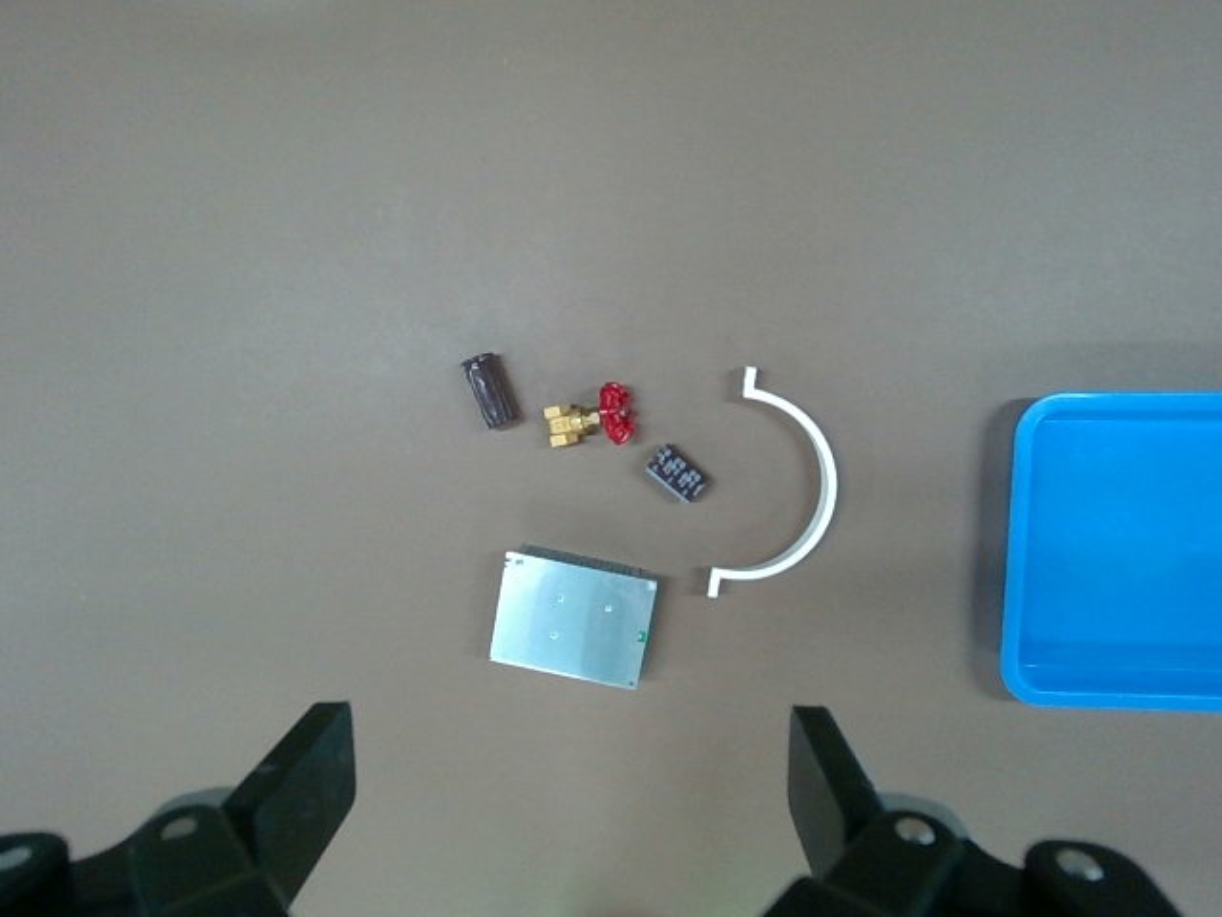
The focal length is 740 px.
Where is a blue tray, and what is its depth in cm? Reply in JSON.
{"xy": [1114, 568], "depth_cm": 63.0}
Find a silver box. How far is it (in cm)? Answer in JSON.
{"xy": [575, 612], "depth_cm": 62.8}
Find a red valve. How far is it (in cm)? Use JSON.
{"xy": [613, 396], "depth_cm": 60.8}
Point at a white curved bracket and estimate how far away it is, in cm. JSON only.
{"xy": [821, 520], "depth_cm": 62.0}
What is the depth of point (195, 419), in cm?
67.0
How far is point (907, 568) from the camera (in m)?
0.644
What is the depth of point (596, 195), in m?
0.625
